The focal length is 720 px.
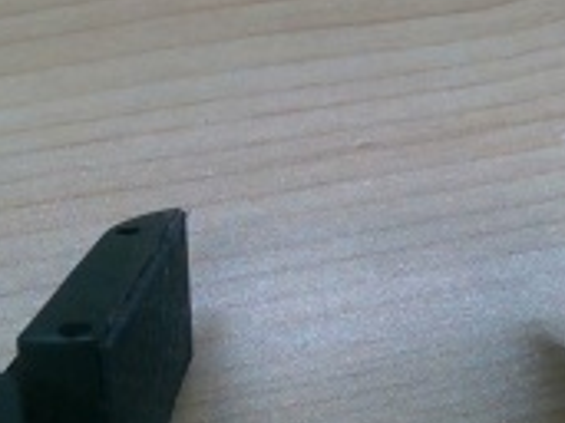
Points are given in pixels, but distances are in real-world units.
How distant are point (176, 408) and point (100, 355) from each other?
41 mm

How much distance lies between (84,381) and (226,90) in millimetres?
79

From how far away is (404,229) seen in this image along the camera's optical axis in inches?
4.61

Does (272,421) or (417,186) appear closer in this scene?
(272,421)

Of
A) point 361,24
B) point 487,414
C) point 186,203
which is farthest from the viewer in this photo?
point 361,24

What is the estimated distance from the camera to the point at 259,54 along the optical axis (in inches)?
5.44

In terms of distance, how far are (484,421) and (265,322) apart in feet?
0.115

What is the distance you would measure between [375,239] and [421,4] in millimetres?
55

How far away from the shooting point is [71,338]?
6.5 centimetres

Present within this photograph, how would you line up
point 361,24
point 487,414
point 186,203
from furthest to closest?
point 361,24 → point 186,203 → point 487,414

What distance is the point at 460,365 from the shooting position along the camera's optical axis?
0.105 m

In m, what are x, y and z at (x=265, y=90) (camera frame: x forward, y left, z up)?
(0.134, 0.003, 0.022)

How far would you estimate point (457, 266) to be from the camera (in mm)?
113

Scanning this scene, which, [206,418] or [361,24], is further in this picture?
[361,24]

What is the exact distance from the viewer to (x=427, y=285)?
0.112m

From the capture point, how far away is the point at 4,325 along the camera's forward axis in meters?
0.110

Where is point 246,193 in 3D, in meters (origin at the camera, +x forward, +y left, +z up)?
(0.122, 0.006, 0.003)

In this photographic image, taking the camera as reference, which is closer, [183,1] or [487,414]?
[487,414]

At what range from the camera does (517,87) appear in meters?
0.132

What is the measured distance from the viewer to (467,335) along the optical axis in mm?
107

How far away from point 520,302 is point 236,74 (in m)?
0.066

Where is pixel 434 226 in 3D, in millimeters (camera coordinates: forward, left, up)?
(117, -25, -2)
